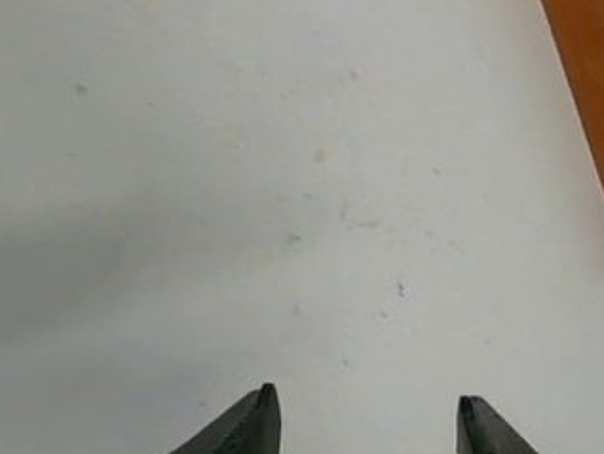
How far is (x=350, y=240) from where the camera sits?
1.130 feet

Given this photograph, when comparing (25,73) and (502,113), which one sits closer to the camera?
(25,73)

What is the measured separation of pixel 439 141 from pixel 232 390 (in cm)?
16.3

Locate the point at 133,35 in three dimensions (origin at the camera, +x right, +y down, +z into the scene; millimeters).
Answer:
(-59, -68, 285)

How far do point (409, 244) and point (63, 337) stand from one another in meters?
0.170

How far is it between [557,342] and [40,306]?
1.011 ft

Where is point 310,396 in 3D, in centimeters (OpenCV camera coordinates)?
(0.4, 7.6, 33.2)

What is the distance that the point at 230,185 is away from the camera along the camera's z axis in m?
0.307

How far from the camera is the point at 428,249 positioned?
1.228ft

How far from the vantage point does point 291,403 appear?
0.326m

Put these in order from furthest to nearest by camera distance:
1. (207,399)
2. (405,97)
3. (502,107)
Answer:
(502,107)
(405,97)
(207,399)

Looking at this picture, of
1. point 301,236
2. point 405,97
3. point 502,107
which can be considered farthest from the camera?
point 502,107

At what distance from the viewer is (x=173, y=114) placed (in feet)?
0.963

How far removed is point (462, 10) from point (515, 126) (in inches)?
2.78

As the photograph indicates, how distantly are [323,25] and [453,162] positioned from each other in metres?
0.099

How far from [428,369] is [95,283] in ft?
0.585

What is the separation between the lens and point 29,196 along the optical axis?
0.263m

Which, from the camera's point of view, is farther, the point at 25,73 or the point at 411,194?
the point at 411,194

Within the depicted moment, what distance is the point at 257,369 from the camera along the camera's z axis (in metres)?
0.316

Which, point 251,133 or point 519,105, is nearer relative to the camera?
point 251,133

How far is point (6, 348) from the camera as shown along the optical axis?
25.8 centimetres

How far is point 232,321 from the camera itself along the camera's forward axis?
0.308 metres

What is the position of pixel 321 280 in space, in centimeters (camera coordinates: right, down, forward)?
(0.9, 2.4, 33.5)
